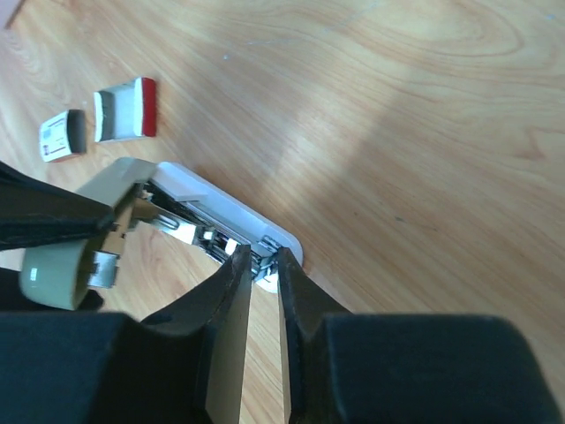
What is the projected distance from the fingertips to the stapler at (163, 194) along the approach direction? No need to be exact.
In the gripper's forward direction, the gap from the tips to the stapler at (163, 194) measures 3 centimetres.

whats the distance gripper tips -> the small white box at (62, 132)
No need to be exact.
The separation between the fingertips and the small white box at (62, 132) measures 25 centimetres.

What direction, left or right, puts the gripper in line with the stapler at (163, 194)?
In the photo, the stapler at (163, 194) is found to the left of the gripper.

